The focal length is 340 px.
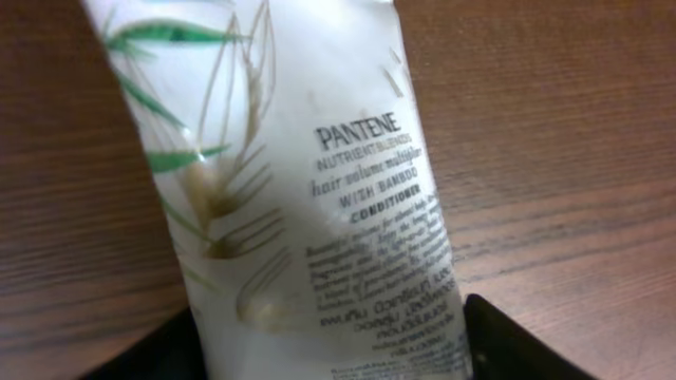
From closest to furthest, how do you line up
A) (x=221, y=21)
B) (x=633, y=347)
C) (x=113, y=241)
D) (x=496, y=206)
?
(x=221, y=21) < (x=113, y=241) < (x=496, y=206) < (x=633, y=347)

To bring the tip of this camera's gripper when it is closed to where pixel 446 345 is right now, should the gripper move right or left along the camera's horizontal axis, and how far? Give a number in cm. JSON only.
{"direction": "right", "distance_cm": 2.5}

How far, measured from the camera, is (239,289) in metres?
0.069

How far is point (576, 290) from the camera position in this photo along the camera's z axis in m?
0.142

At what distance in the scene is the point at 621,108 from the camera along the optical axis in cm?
12.9

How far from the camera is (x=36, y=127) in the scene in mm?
78

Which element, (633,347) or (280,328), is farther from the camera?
(633,347)

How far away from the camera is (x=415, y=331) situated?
7.3cm

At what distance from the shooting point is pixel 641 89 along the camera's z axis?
5.10 inches

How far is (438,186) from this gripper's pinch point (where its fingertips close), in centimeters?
5.2

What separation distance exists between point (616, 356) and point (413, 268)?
0.514 ft

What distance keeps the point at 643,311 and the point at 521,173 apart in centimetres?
10.7

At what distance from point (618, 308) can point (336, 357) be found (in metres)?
0.152

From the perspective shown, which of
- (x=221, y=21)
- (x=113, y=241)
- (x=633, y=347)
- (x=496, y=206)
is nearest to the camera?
(x=221, y=21)

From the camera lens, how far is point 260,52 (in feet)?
0.222

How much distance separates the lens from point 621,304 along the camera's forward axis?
0.501 ft

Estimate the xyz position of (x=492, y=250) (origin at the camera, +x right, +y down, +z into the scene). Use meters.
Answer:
(0.057, 0.023, 0.125)

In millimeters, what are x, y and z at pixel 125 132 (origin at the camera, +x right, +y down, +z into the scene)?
(-52, -14, 84)

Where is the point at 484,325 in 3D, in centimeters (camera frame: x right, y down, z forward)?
(3.4, 3.1, 7.7)

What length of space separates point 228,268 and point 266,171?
0.069ft

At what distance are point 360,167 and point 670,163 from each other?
0.503 ft

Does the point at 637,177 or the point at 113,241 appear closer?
the point at 113,241

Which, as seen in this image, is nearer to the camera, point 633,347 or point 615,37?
point 615,37

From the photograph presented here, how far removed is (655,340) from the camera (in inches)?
6.51

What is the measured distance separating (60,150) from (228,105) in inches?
1.86

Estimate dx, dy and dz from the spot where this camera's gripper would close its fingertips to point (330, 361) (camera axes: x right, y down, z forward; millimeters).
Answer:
(-1, 1, -24)

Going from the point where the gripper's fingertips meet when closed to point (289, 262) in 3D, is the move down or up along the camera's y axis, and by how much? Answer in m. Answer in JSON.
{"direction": "up", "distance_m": 0.020}
